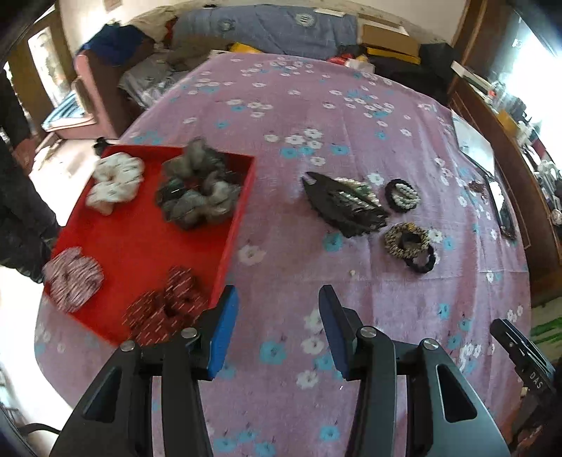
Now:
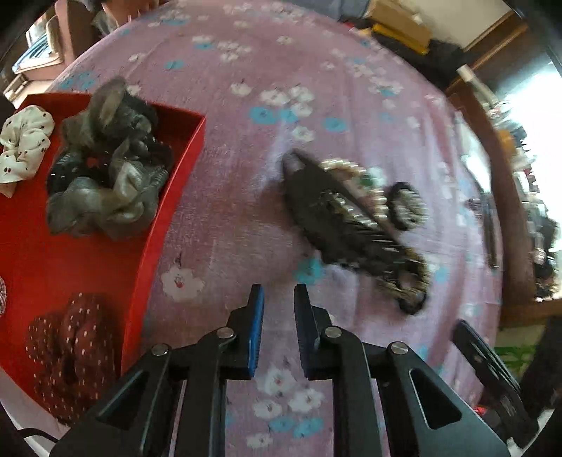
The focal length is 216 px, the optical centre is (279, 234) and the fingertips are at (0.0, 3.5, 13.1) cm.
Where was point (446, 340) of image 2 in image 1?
[467, 301]
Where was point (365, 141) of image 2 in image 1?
[364, 156]
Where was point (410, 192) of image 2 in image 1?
[403, 184]
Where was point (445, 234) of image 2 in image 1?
[446, 213]
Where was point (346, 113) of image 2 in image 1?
[347, 140]
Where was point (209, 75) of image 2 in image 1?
[248, 130]
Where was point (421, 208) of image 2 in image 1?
[413, 194]
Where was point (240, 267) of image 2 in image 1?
[287, 242]
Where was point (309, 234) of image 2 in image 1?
[330, 220]
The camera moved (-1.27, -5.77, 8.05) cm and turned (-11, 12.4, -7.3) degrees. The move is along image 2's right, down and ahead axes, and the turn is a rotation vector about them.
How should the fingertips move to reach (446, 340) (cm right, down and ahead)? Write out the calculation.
Same point in image 1: (467, 301)
Lens distortion: too large to triangulate
Depth ≈ 18.5 cm
Right of the camera ≈ 21.0 cm
Down from the camera ≈ 13.3 cm
Offset = (right, down, depth) − fingertips = (21.0, 13.3, 18.5) − (0.0, 3.5, 13.1) = (21.0, 9.8, 5.4) cm
Is that point where the fingertips would close? no
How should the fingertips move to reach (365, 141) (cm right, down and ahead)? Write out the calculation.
Same point in image 1: (364, 156)
Lens distortion: large, but it has little effect on this depth
Corrected for the turn = (364, 156) rotated by (11, -12.4, 7.3) degrees = (330, 121)
Disparity in x = 330 − 365 = -35 px
Pixels from centre = 330 − 279 = 51 px
Depth = (focal length × move right − pixels from centre × move ahead) ÷ disparity = (216 × (-1.27) − 51 × 8.05) ÷ (-35) = (-274.32 − 410.55) ÷ (-35) = -684.87 ÷ (-35) = 19.6 cm
Right of the camera ≈ 8.9 cm
Down from the camera ≈ -9.6 cm
Offset = (right, down, depth) − fingertips = (8.9, -9.6, 19.6) − (0.0, 3.5, 13.1) = (8.9, -13.1, 6.5) cm
Is that point where the fingertips would close? no
